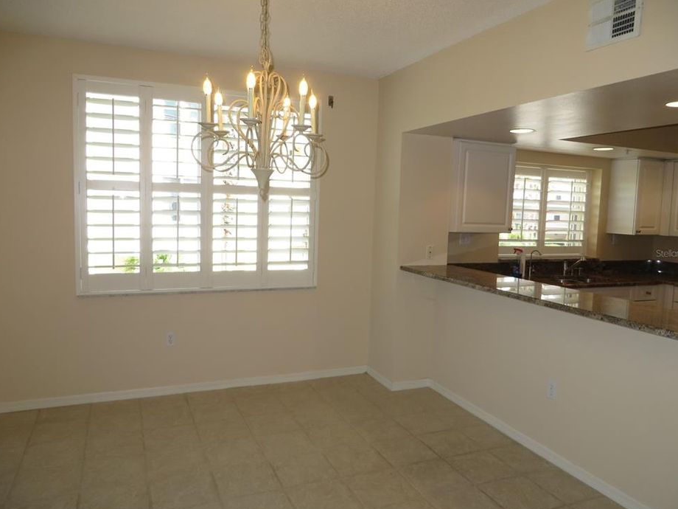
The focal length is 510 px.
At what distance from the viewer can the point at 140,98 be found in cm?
366

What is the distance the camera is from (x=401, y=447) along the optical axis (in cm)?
321

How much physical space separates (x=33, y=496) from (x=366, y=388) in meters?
2.42

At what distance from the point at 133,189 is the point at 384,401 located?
8.09 feet

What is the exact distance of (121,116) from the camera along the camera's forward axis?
11.8ft

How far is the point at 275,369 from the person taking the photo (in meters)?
4.30

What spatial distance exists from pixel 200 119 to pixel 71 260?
54.4 inches

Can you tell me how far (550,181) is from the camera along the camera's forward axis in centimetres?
532

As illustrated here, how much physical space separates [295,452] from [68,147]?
2.59 m

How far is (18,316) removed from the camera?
356 centimetres

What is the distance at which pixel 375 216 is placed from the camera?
14.6ft

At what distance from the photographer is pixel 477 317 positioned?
3.80 meters

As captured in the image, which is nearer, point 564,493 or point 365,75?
point 564,493

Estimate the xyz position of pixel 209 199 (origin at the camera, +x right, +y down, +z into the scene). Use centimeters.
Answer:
(-99, -42, 388)

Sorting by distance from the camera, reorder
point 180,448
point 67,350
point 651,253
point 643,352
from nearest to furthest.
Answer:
point 643,352
point 180,448
point 67,350
point 651,253

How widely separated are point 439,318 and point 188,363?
2.08 m

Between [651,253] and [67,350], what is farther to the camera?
[651,253]

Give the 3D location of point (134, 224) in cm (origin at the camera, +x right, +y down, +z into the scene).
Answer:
(-148, -22, 368)

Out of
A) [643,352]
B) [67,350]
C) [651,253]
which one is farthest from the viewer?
[651,253]

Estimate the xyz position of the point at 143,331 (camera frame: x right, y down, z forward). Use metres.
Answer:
(-1.50, 0.59, 3.88)

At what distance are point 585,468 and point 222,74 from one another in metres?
3.62

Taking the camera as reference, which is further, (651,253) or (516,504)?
(651,253)

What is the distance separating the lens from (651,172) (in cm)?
519
